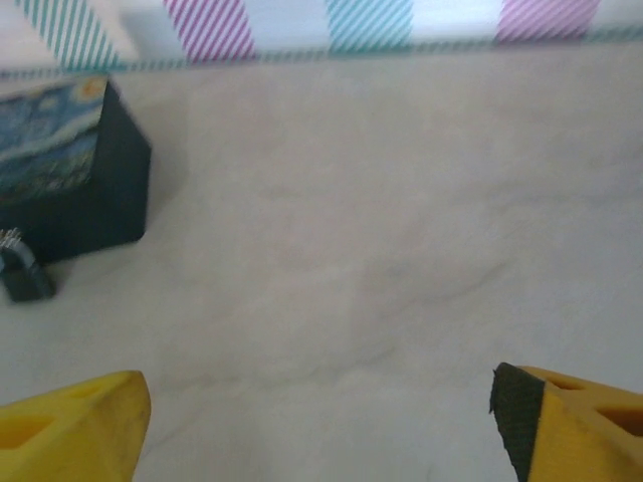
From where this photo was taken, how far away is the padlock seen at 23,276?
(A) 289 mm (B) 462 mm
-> A
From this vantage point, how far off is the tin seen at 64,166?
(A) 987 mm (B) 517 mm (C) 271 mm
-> C
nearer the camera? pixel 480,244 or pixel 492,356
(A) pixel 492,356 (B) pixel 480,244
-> A
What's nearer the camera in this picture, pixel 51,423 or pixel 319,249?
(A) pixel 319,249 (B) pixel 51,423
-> B
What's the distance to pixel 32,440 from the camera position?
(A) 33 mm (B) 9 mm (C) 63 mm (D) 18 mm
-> C
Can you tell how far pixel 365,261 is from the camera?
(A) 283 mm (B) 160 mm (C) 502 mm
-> A
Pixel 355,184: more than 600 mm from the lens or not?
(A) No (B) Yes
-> A
